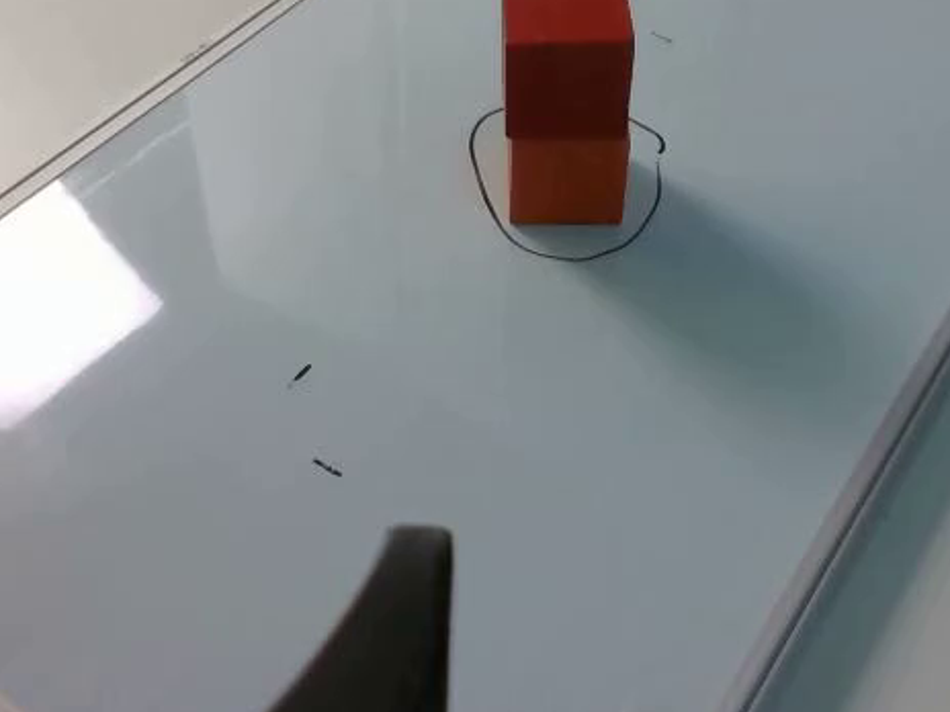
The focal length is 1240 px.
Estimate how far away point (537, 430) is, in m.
0.472
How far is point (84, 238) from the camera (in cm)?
54.7
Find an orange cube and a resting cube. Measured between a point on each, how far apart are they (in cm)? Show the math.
Orange cube: at (566, 181), depth ~ 52.2 cm
Resting cube: at (566, 21), depth ~ 48.0 cm
Offset across the image ~ 5.8 cm
Depth offset = 52.2 - 48.0 = 4.2 cm
Distance = sqrt(offset across the image**2 + depth offset**2) = sqrt(5.8**2 + 4.2**2) = 7.2 cm
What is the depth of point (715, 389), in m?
0.485
